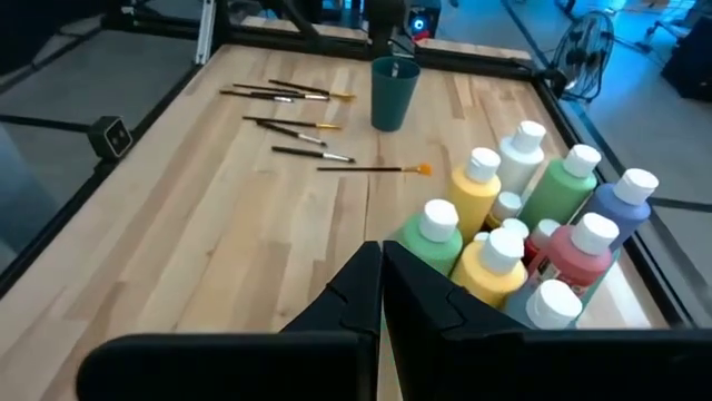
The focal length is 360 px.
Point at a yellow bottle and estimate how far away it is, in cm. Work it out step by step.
Location: (491, 272)
Edge pixels: (468, 246), (523, 283)
Size in the image = √((523 - 468)² + (283 - 246)²) = 66 px
Actual size ≈ 4.8 cm
Depth = focal length · actual size / size in the image = 360 · 4.8 / 66 = 26.2 cm
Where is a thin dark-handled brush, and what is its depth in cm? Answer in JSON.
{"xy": [280, 149], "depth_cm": 56.8}
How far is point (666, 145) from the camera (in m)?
2.354
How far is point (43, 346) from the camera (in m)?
0.332
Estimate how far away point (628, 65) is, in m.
3.290
